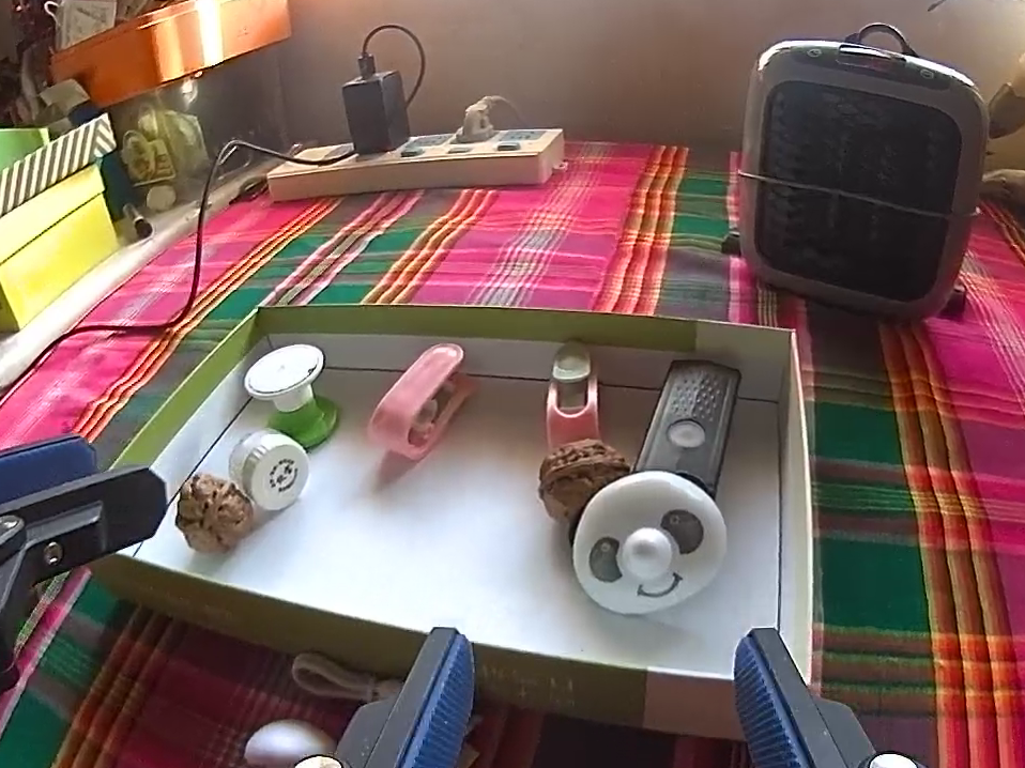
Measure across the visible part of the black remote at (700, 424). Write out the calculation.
Physical span ≈ 2.6 cm
Opposite edges: (655, 409), (727, 433)
Span in the image = sqrt((727 - 655)^2 + (433 - 409)^2) = 76 px
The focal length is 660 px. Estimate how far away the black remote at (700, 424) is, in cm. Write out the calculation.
Distance = focal length * physical span / span in the image = 660 * 2.6 / 76 = 22.6 cm
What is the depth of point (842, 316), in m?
0.308
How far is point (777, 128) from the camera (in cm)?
26.7
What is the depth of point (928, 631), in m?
0.183
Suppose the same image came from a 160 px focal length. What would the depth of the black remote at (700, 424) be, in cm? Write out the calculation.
Distance = focal length * physical span / span in the image = 160 * 2.6 / 76 = 5.5 cm
